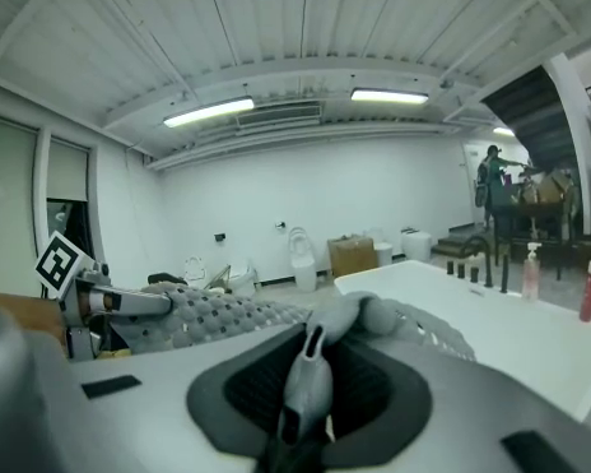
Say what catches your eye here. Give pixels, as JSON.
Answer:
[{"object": "mat", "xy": [215, 318]}]

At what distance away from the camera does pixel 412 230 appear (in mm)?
3481

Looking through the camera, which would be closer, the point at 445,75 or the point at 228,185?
the point at 445,75

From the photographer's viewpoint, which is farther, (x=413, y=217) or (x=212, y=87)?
(x=413, y=217)

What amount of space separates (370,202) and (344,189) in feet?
1.851

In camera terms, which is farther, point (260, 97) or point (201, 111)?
point (260, 97)

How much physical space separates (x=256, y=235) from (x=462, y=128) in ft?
16.762

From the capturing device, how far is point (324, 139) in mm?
3410

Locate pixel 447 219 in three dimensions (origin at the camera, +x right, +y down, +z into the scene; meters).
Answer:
(3.412, -0.364, 3.554)

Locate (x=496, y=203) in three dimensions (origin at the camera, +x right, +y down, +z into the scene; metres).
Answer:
(3.294, -0.540, 2.180)

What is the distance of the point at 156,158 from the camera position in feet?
10.515

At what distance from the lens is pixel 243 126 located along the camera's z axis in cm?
277.4

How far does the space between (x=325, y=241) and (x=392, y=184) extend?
1.815m

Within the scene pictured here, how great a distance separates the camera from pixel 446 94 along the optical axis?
2.317 metres

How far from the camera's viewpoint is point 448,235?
3559 mm

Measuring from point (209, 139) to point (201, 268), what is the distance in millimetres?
2231

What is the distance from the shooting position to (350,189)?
11.486 ft

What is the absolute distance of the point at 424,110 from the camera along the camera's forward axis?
114.66 inches
